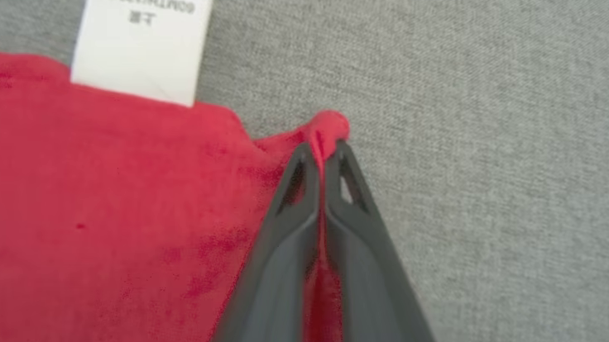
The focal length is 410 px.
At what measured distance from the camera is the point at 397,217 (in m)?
0.110

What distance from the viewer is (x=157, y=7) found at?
0.083m

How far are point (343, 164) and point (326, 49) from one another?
4.1 cm

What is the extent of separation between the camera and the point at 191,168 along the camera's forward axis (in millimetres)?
95

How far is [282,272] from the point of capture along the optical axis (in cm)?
7.0

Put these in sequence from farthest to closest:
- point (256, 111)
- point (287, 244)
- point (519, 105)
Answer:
point (519, 105) → point (256, 111) → point (287, 244)

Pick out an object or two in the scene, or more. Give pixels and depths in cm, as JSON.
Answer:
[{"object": "white care label", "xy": [143, 21], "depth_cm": 8.4}]

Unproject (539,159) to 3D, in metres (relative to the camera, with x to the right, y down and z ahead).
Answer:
(0.072, -0.003, 0.126)

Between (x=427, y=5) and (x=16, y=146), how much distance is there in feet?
0.401

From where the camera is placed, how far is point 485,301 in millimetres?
112

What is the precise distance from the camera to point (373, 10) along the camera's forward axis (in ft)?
0.406

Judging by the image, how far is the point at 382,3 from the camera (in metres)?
0.125

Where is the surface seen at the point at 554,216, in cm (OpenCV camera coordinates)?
(7.4, 1.3, 12.2)

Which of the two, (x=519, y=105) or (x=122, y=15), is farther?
(x=519, y=105)

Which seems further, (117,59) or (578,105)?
(578,105)

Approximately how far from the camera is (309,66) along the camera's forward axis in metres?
0.114

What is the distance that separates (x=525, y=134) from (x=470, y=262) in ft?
0.149

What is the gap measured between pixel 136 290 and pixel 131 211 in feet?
0.054
